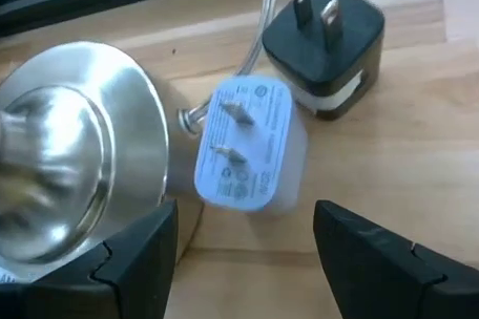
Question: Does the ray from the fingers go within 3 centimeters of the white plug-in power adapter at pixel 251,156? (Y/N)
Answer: Y.

